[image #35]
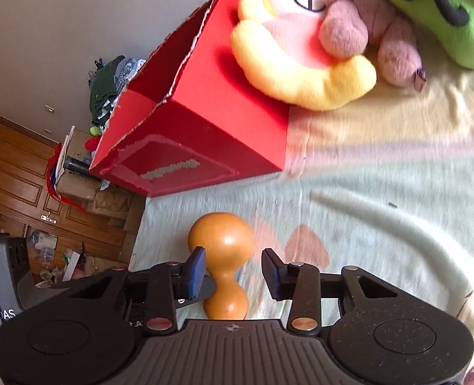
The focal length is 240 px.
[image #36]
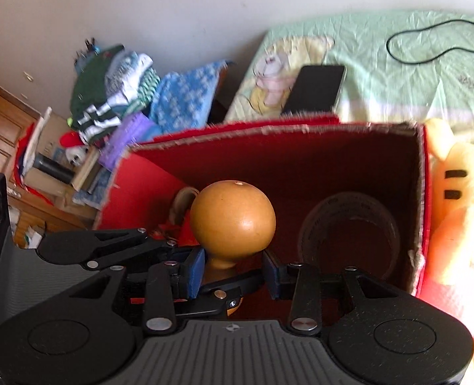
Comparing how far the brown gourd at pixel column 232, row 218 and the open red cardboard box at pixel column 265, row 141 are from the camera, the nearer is the brown gourd.
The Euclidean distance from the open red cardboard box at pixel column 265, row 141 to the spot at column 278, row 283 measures four inches.
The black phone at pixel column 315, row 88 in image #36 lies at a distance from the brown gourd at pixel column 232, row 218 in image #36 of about ten inches.
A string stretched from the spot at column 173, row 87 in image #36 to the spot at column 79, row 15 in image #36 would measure eighteen inches.
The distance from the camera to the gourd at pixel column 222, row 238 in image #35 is eight inches.
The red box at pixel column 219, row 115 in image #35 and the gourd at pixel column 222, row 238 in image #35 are four inches apart.
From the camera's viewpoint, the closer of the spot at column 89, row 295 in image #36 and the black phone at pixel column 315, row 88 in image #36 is the spot at column 89, row 295 in image #36.
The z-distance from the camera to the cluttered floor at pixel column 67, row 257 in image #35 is seventy-four inches.
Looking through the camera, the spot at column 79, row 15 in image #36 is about twenty-one inches away.
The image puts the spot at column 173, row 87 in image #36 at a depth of twenty-four inches.
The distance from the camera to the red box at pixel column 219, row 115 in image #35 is seven inches.
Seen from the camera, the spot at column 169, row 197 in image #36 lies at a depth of thirteen inches.
